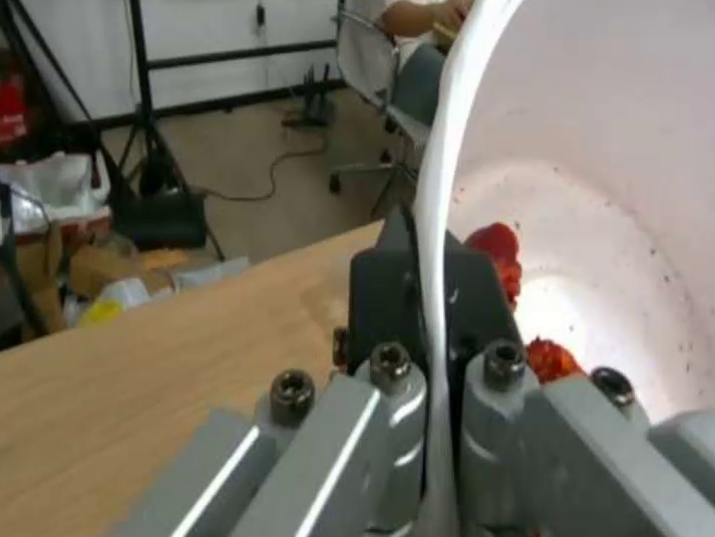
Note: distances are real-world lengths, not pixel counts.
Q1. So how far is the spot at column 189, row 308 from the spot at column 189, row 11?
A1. ~2.348 meters.

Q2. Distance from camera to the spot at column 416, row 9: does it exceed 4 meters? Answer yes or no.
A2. No.

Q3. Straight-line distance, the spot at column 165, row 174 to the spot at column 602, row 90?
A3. ~2.215 meters.

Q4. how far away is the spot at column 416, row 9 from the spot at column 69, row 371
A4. ~1.465 meters.

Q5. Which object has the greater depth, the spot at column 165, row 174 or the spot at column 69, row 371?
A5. The spot at column 165, row 174.

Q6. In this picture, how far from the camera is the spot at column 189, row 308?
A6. ~0.628 meters.

